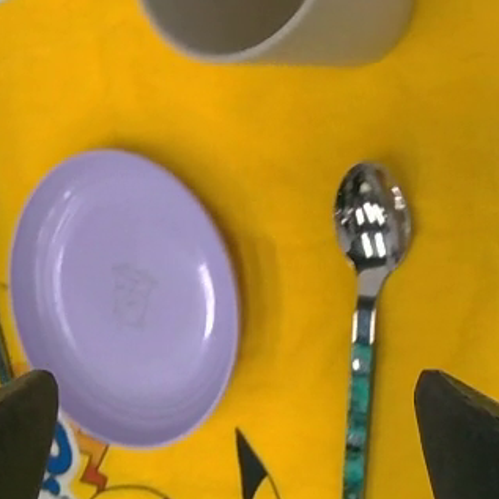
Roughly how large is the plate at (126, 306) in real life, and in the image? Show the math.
Real size ~ 20.4 cm
Opposite edges: (103, 149), (145, 445)
Apparent size = sqrt((145 - 103)**2 + (445 - 149)**2) = 299 px
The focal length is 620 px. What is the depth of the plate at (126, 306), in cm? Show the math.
Depth = focal length * real size / apparent size = 620 * 20.4 / 299 = 42.3 cm
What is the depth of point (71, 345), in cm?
45.6
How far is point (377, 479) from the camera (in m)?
0.36
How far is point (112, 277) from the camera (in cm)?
42.8
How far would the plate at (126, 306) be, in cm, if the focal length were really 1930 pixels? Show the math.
Depth = focal length * real size / apparent size = 1930 * 20.4 / 299 = 131.7 cm
